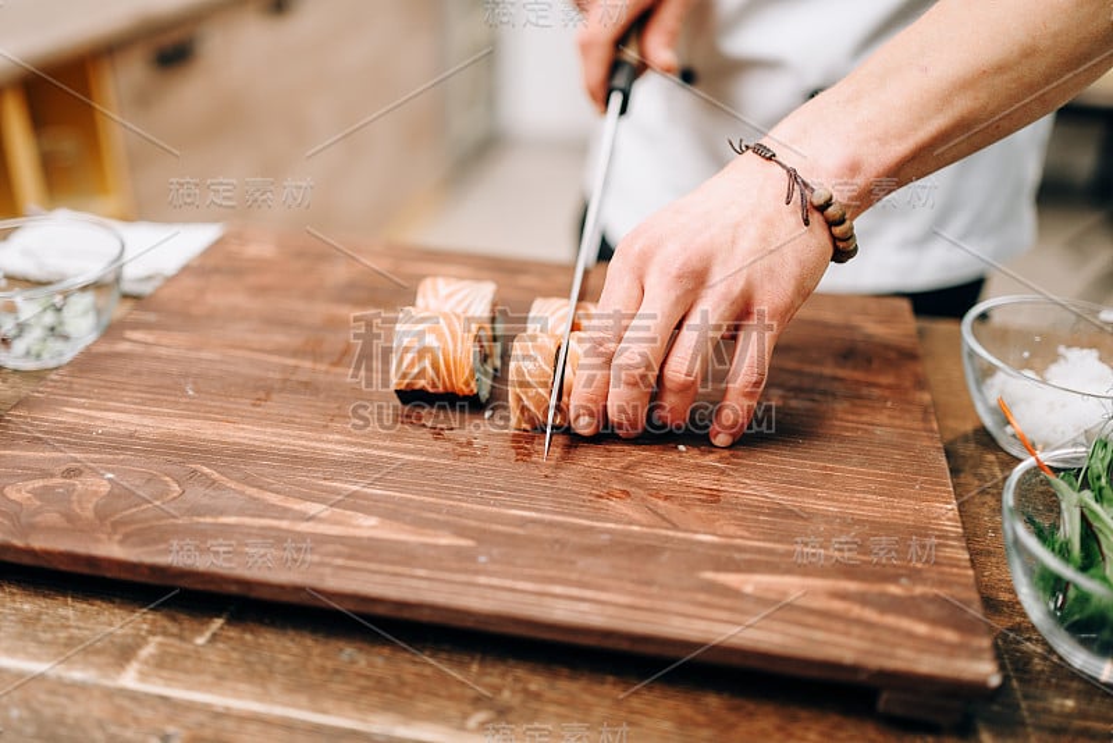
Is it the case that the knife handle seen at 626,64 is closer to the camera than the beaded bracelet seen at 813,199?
no
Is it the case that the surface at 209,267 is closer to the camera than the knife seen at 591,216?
no
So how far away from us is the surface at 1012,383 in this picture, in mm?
Somewhere near 664 mm.
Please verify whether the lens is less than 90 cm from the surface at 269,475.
yes
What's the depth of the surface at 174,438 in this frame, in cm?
63.8 cm or so.
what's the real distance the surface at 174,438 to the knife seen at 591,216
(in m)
Around 0.254 m.
